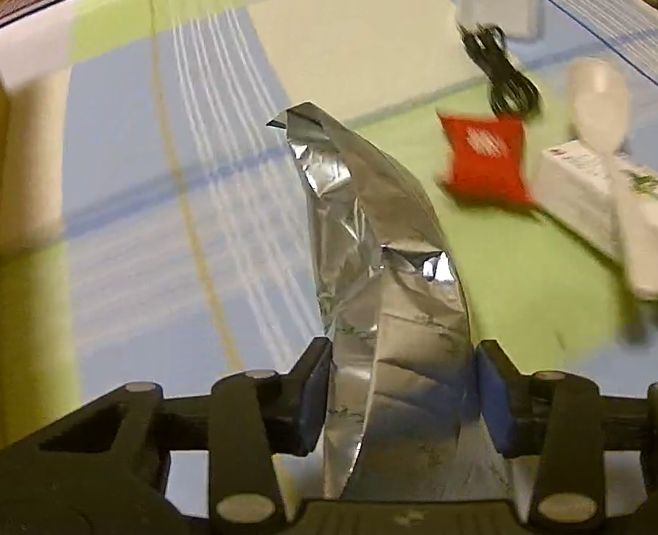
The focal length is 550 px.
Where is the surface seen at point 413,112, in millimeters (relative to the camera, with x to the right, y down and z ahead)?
(46, -86, 294)

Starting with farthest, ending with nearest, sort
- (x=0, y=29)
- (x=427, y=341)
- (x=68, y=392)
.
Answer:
(x=0, y=29), (x=68, y=392), (x=427, y=341)

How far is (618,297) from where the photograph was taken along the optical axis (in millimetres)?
208

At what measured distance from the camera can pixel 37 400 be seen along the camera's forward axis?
0.696 ft

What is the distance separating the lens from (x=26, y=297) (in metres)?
0.246

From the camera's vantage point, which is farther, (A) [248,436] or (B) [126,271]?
(B) [126,271]

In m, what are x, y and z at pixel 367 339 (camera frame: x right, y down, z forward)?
(0.009, 0.017, 0.130)

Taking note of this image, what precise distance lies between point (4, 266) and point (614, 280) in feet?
0.993

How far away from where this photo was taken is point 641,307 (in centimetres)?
20.3

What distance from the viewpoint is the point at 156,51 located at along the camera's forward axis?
1.199 feet

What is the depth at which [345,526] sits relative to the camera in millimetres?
61

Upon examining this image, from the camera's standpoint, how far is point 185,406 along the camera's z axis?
9.8 centimetres

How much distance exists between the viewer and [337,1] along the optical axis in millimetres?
380

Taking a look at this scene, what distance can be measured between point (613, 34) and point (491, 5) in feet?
0.307

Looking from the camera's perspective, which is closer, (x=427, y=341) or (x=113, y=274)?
(x=427, y=341)

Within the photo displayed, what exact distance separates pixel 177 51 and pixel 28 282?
0.200 meters

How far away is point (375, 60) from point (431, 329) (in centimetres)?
24.3

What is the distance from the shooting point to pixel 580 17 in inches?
13.51

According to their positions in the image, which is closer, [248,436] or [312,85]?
[248,436]

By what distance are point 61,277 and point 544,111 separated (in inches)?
10.81

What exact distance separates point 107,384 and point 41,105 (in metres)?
0.235

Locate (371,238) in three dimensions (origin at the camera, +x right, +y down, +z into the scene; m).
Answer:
(0.011, -0.008, 0.142)

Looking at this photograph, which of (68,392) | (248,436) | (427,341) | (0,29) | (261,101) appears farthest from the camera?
(0,29)
